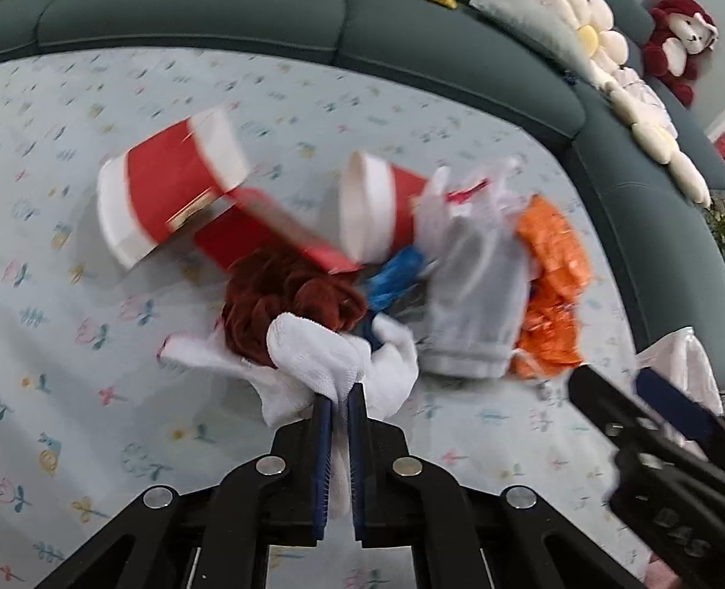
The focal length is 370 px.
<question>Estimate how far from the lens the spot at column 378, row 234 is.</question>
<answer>~22.3 centimetres</answer>
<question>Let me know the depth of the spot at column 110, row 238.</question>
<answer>~15.9 centimetres</answer>
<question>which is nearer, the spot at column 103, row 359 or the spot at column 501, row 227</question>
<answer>the spot at column 103, row 359</answer>
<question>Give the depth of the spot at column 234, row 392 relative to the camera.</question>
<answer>~17.8 centimetres</answer>
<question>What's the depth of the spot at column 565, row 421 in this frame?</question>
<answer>~24.1 centimetres</answer>
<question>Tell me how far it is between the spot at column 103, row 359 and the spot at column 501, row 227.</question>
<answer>~24.5 centimetres</answer>
